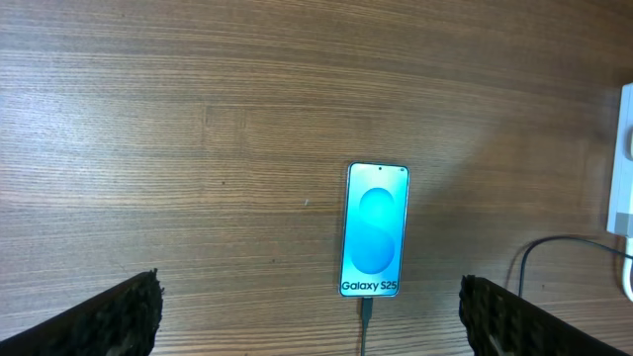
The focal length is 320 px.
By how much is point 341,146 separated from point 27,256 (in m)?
0.307

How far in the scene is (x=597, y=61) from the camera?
0.420 m

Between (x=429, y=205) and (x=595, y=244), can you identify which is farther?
(x=595, y=244)

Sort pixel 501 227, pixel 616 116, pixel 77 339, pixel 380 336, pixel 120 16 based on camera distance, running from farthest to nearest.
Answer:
pixel 616 116
pixel 501 227
pixel 380 336
pixel 120 16
pixel 77 339

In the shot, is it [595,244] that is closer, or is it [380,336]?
[380,336]

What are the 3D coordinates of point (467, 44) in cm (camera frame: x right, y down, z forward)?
(17.6, -15.7, 37.3)

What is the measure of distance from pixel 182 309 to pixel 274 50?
0.893 feet

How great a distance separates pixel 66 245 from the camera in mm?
287

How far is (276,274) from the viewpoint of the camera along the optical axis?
0.334 meters

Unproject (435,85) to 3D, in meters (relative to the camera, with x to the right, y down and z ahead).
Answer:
(0.136, -0.107, 0.366)

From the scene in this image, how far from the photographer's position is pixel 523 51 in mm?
392

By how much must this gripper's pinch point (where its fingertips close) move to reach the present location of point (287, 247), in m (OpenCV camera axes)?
(-0.030, 0.038, 0.240)

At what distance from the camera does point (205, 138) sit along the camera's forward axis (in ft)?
1.020

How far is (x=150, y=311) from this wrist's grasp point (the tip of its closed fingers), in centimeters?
4.6

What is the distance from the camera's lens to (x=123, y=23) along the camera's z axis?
289 millimetres

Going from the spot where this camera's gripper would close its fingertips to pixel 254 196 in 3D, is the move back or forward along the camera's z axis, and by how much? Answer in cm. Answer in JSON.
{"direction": "forward", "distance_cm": 22.9}

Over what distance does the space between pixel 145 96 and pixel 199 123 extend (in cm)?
5.3

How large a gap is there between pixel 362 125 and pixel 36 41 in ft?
1.007

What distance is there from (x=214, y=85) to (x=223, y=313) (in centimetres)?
22.8

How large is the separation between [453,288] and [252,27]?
1.215ft

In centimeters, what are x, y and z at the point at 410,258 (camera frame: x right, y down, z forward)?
(10.9, 9.2, 37.0)

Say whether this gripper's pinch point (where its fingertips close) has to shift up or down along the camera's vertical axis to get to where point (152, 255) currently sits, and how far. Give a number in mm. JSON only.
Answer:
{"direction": "down", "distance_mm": 39}

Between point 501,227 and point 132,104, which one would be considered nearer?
point 132,104

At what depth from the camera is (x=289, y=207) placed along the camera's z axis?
0.333 metres

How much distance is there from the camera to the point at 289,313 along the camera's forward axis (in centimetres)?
34.0

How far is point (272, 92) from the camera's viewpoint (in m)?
0.323

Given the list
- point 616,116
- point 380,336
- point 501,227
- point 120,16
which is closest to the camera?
point 120,16
